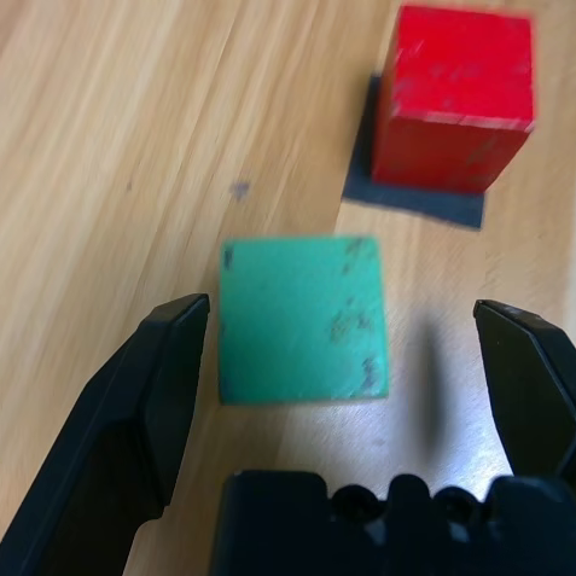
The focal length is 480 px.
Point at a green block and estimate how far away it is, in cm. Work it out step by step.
Location: (302, 301)
Edge pixels: (299, 238), (304, 400)
Apparent span = √((304 - 299)² + (400 - 238)²) = 162 px
Physical span ≈ 3.8 cm
Depth = focal length · physical span / apparent span = 480 · 3.8 / 162 = 11.3 cm
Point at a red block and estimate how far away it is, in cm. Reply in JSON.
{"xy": [454, 114], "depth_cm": 12.8}
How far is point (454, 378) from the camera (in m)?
0.145
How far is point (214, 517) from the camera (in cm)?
13.4
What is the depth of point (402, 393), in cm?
14.4
